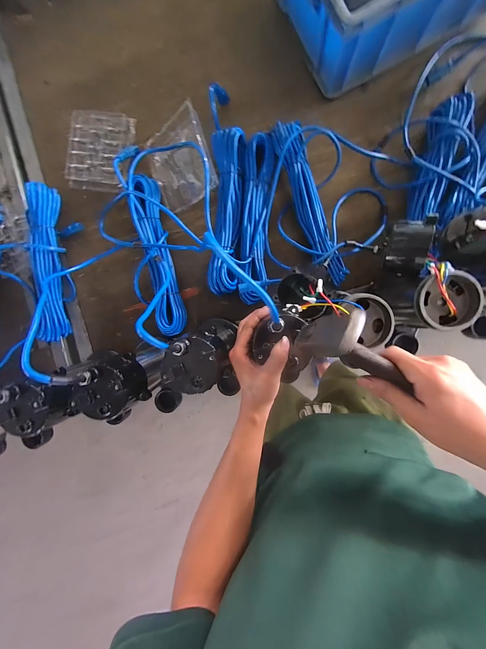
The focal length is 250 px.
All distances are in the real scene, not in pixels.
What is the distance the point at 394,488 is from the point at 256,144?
2.076 ft

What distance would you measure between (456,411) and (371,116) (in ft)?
2.079

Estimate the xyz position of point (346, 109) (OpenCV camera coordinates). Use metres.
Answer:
(0.231, -0.478, 0.553)

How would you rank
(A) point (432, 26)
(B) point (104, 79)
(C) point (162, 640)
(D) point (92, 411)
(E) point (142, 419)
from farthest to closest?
(E) point (142, 419)
(B) point (104, 79)
(A) point (432, 26)
(D) point (92, 411)
(C) point (162, 640)

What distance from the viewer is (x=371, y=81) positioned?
54.3 cm

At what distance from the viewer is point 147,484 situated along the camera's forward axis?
166.8 centimetres

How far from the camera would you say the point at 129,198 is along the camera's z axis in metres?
0.532

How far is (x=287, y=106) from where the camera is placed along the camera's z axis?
0.560 meters

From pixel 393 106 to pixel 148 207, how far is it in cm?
57.1

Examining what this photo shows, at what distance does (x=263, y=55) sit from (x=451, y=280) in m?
0.635

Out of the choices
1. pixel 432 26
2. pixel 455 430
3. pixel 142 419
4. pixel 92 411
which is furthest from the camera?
pixel 142 419

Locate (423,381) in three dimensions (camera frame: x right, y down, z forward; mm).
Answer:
(171, 54, 236)

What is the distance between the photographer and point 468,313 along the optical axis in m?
0.381

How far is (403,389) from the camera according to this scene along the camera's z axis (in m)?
0.252

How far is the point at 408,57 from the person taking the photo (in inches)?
20.91

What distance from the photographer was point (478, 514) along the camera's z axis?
10.75 inches

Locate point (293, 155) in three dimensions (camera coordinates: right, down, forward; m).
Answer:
(0.102, -0.343, 0.506)

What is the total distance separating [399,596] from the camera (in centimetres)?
19.4

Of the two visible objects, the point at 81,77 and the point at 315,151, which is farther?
the point at 81,77

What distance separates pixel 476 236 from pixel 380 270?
15.0 centimetres

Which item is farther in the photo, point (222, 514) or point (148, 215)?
point (148, 215)

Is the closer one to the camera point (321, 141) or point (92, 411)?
point (92, 411)

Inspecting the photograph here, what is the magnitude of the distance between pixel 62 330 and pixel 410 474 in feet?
2.382
